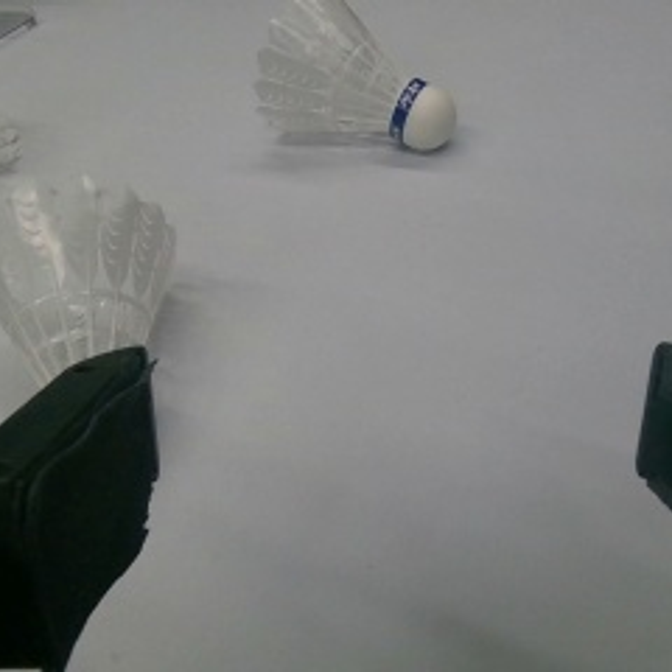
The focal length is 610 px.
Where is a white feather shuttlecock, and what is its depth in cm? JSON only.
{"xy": [331, 88], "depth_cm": 24.8}
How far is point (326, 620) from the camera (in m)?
0.137
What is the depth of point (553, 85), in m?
0.285
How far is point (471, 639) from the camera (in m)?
0.130
